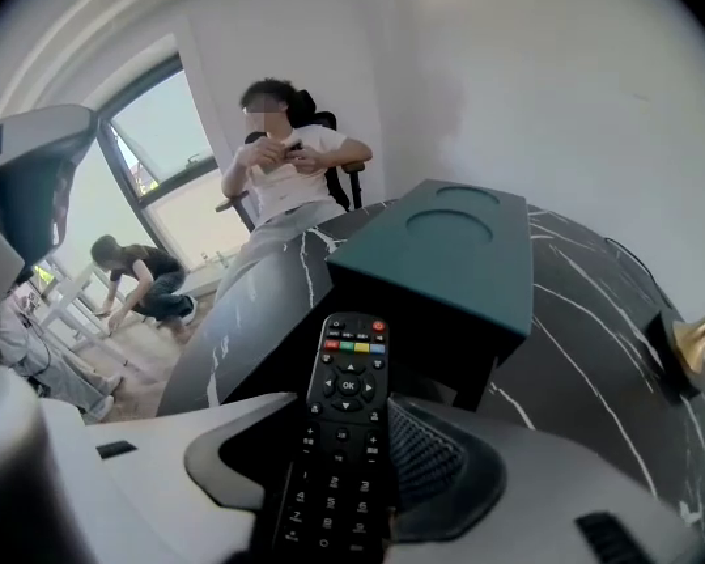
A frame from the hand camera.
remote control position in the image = (348, 398)
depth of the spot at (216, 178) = 128.3 centimeters
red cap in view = false
